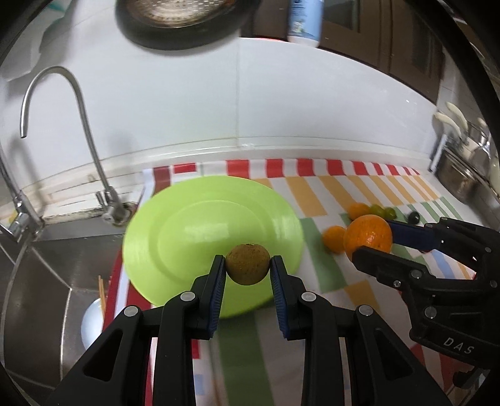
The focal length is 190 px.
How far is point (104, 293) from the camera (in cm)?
18.0
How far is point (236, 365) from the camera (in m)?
0.128
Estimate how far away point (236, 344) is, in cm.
14.4
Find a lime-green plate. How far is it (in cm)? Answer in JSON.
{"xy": [175, 237], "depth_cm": 23.0}
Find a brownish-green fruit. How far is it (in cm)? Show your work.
Pixel: (248, 264)
Endpoints: (247, 243), (247, 285)
Size in pixels = 285 - 243 = 42 px
Physical size ≈ 2.7 cm
Depth = focal length * physical size / size in pixels = 190 * 2.7 / 42 = 12.2 cm
